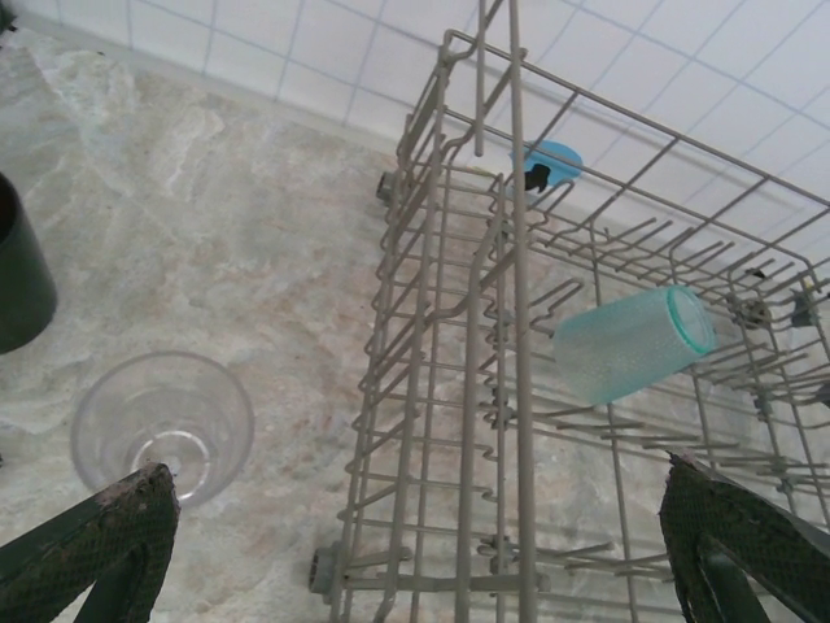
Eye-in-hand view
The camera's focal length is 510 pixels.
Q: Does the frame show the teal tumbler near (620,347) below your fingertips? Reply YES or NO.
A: NO
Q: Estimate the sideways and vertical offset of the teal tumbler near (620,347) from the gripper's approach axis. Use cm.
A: Right: 15.0cm, then down: 12.0cm
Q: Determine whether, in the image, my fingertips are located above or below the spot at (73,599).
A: Above
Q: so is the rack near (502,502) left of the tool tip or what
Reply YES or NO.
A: NO
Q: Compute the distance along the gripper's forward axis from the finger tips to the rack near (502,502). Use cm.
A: 20.2cm
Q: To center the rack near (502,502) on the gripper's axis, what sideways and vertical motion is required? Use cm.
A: Right: 6.4cm, then down: 22.6cm
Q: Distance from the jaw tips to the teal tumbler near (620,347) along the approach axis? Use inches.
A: 9.9in
